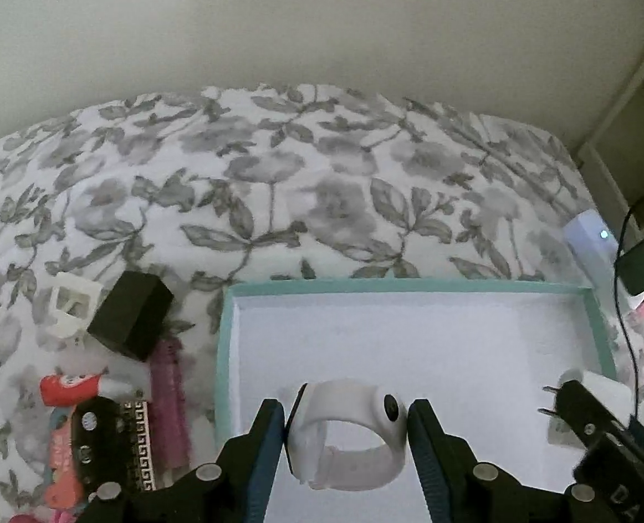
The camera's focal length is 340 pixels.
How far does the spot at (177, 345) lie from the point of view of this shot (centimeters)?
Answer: About 20.9 centimetres
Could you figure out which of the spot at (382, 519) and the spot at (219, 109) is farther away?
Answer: The spot at (219, 109)
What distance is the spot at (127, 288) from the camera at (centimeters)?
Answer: About 20.1 centimetres
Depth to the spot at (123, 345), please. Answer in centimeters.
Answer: About 17.6 centimetres
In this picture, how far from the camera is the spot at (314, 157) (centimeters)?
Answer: About 30.7 centimetres
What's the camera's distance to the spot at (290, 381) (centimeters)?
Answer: About 20.0 centimetres
